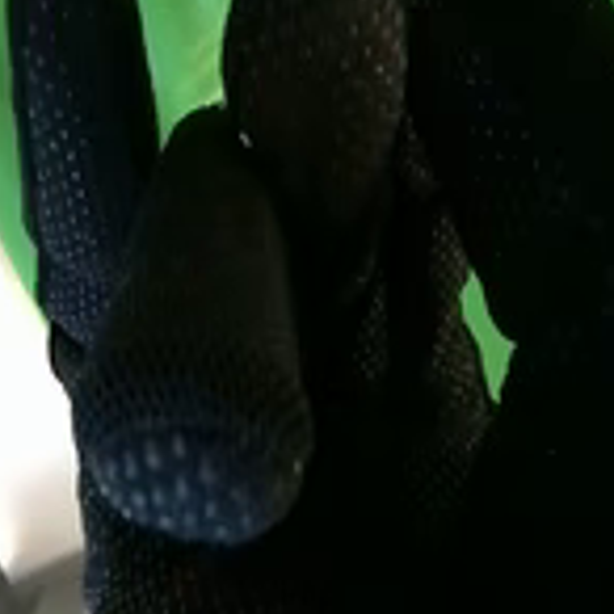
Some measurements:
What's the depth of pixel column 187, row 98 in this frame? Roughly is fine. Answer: around 80 cm
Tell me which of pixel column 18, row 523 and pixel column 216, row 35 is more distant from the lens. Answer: pixel column 18, row 523
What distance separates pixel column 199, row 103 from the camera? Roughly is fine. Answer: around 80 cm
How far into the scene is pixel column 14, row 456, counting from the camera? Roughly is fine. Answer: around 320 cm
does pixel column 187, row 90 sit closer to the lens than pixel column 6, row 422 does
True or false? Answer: true
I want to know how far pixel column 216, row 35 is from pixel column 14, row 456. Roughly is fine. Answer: around 320 cm
